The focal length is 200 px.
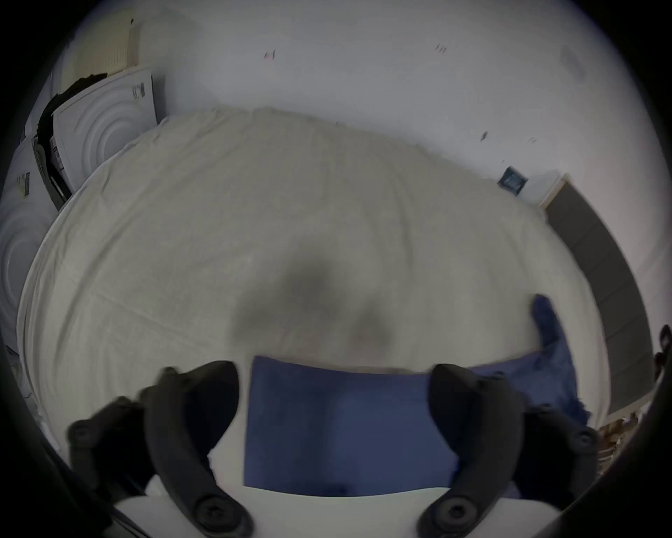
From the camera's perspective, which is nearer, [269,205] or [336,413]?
[336,413]

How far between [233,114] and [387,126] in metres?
0.610

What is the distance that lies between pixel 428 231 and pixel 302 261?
0.207m

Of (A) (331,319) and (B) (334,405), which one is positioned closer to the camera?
(B) (334,405)

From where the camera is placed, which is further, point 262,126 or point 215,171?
point 262,126

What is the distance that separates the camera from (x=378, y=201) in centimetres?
30.4

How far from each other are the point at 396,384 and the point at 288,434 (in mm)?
105

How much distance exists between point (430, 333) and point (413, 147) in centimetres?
66.2

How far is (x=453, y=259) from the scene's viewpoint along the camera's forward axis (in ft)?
0.891

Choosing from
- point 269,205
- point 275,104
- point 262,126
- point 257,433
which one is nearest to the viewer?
point 257,433

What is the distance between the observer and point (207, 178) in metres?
0.261

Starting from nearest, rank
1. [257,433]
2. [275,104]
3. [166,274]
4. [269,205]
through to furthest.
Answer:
1. [257,433]
2. [166,274]
3. [269,205]
4. [275,104]

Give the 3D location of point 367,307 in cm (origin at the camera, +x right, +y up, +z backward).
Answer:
(3.2, -3.8, -19.8)

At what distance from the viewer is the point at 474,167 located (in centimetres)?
74.3

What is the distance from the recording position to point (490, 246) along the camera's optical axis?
1.074 ft

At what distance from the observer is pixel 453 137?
0.662 m

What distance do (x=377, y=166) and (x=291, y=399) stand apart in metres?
0.431

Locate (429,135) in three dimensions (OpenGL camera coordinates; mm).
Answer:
(407, 590, -683)

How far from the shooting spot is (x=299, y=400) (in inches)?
5.28

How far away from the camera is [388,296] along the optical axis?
0.687 feet

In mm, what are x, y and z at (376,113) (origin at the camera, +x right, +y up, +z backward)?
(166, 649, -650)

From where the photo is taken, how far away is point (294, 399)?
134 mm

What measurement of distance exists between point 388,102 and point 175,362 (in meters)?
0.966
